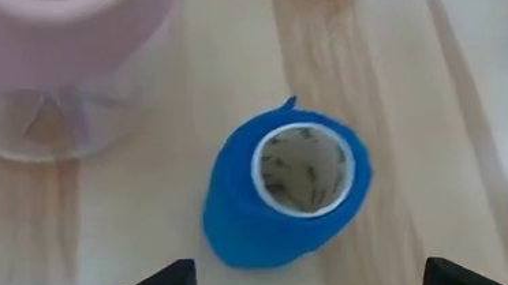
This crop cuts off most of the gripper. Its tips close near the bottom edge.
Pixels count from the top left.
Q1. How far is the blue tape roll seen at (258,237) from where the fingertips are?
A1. 0.031 meters.

